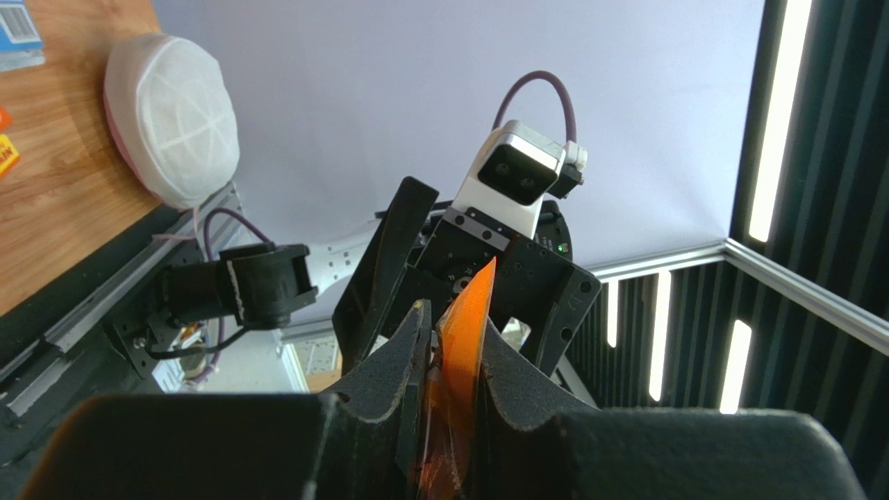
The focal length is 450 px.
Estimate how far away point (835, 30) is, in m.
1.76
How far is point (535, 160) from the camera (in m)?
0.26
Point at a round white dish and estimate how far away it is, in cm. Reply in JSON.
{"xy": [172, 119], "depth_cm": 42.6}
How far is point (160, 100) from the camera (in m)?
0.42
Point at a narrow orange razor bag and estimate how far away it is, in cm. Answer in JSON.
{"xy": [459, 354], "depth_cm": 9.9}
